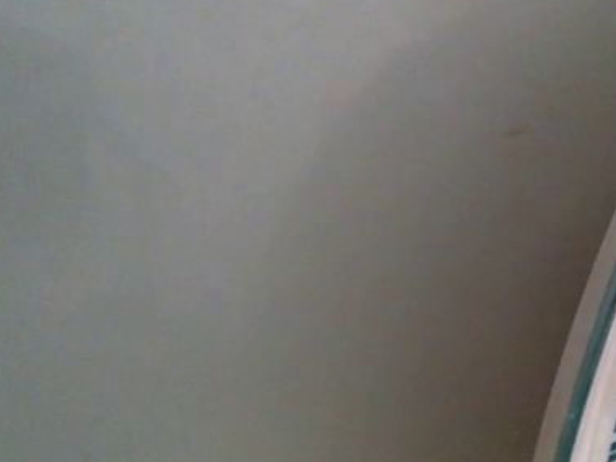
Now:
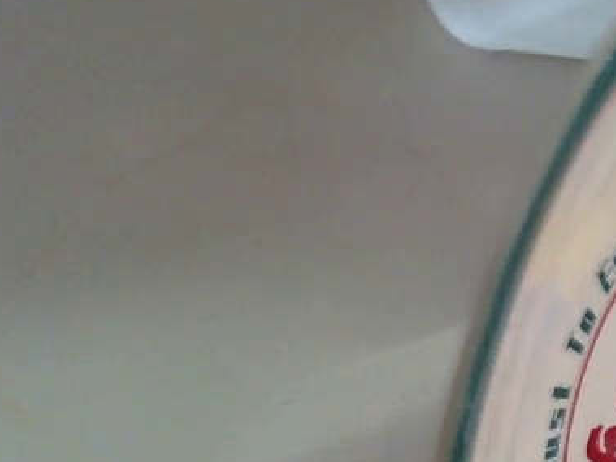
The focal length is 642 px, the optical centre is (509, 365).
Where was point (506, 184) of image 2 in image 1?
out of view
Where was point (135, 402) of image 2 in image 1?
out of view
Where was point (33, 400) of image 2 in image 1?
out of view
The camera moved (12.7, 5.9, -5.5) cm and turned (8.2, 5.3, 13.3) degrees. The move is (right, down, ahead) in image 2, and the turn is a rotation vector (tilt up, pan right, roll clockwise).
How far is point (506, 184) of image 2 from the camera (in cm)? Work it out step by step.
Match in image 1: out of view, so can't triangulate
Depth by eye ≈ 31.0 cm
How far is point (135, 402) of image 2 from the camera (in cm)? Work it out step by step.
Match in image 1: out of view, so can't triangulate
Depth by eye ≈ 19.0 cm
